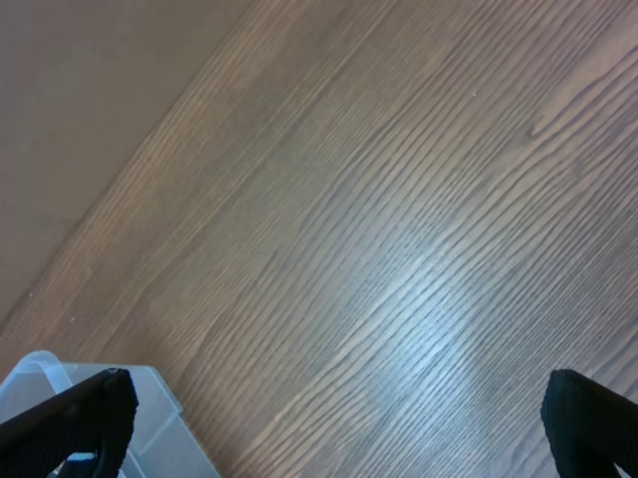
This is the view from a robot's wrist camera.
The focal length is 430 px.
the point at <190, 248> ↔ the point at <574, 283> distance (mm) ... 398
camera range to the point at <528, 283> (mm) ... 363
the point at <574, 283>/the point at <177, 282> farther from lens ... point at <177, 282>
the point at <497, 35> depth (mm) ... 414
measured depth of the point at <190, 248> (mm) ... 511
